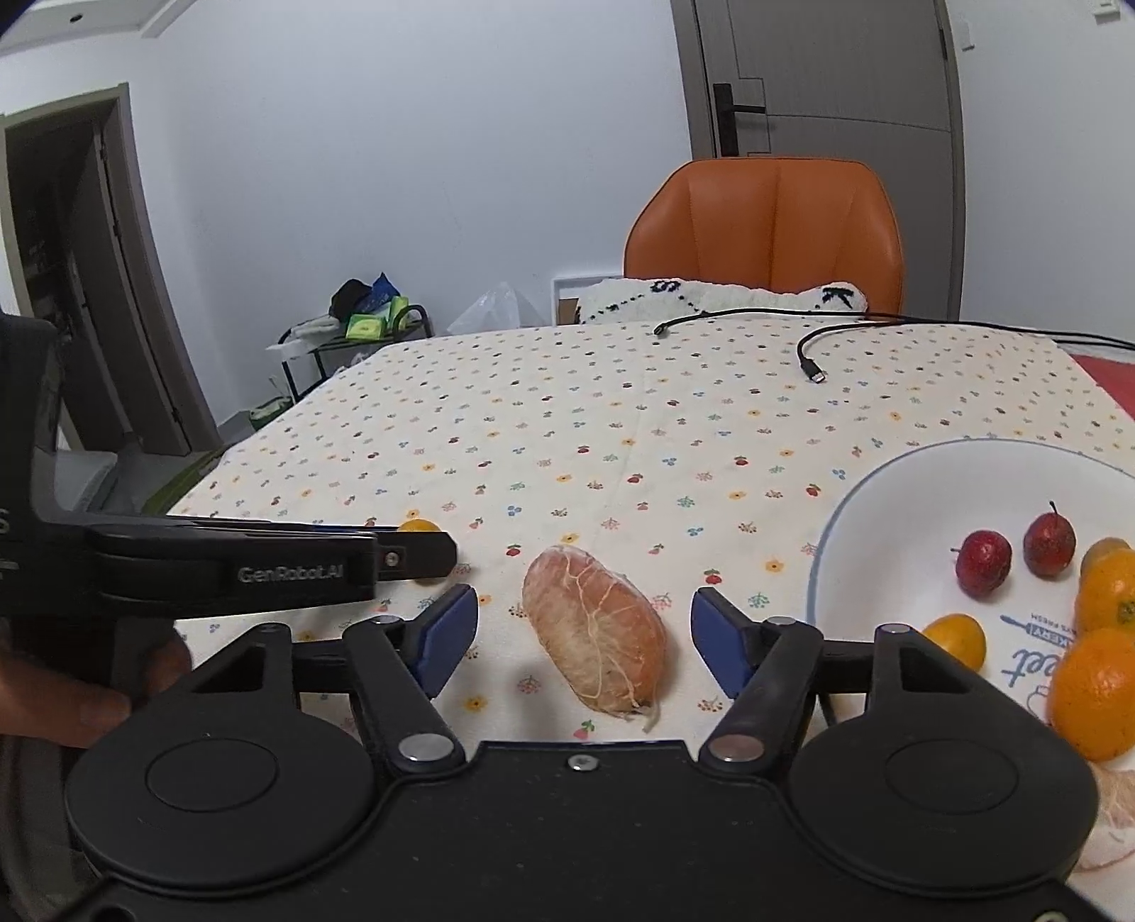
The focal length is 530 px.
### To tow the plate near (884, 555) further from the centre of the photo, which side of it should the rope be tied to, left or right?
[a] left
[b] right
[b] right

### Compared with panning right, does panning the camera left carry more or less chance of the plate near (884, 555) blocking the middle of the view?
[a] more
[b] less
[b] less

